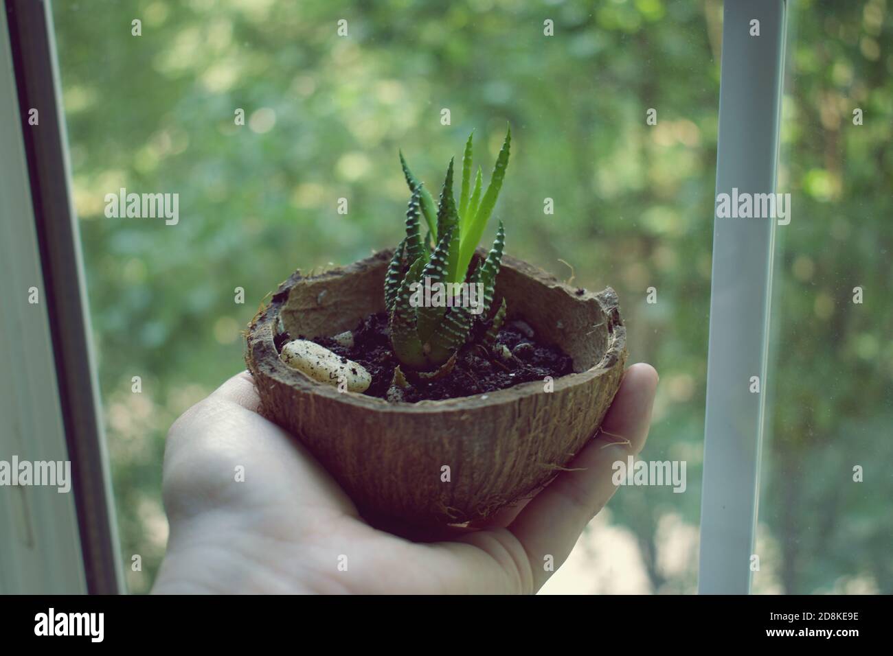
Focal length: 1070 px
- more remote of point (734, 439) and the haworthia plant near (444, 266): Point (734, 439)
- estimated depth of point (2, 207): 16.8 inches
- distance between the haworthia plant near (444, 266) and the white pebble near (325, 365): 1.9 inches
- depth of the white pebble near (325, 365): 13.2 inches
- range to the coconut shell pot: 11.9 inches
- Distance (point (388, 500), the coconut shell pot near (449, 427)): 1.5 inches
